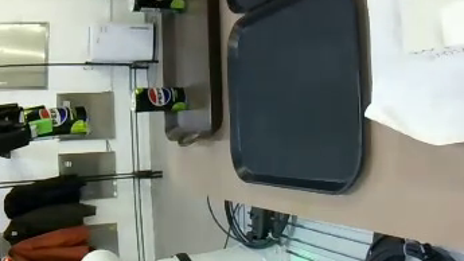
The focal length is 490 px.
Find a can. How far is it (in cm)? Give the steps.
Position in the image: (155, 98)
Edge pixels: (132, 100), (186, 100)
Size in pixels = 186 − 132 = 54 px
True size ≈ 11.7 cm
Distance from the camera = focal length × true size / size in pixels = 490 × 11.7 / 54 = 106.2 cm
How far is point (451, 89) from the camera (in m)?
0.402
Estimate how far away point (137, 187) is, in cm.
497.2
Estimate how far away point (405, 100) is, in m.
0.439
